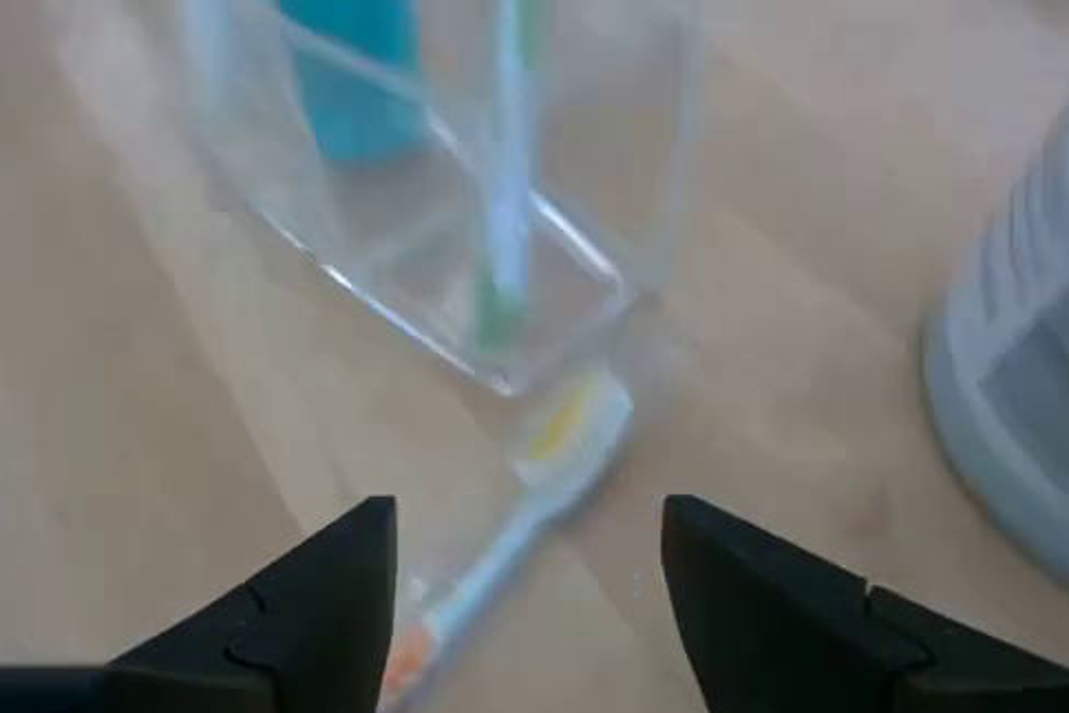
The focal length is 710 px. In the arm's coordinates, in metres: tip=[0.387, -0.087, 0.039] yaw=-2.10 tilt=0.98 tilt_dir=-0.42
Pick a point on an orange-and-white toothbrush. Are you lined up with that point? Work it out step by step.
Orange-and-white toothbrush: at (502, 541)
Where the gripper would land, going straight down: (544, 606)
Gap right in the image ≈ -0.008 m
Gap up in the image ≈ 0.013 m
Image right, in the arm's axes = (cos(yaw), sin(yaw)) = (cos(-2.10), sin(-2.10)) = (-0.505, -0.863)
Image up, in the arm's axes = (-sin(yaw), cos(yaw)) = (0.863, -0.505)
Move = gap right × image right + gap up × image up = -0.008 × (-0.505, -0.863) + 0.013 × (0.863, -0.505) = (0.015, 0.000) m
Target = tip + move = (0.387, -0.087) + (0.015, 0.000) = (0.402, -0.087) m
Distance to move = √(0.015² + 0.000²) = 0.015 m
Lined up (within 0.02 m)? 0.015 < 0.02, so yes
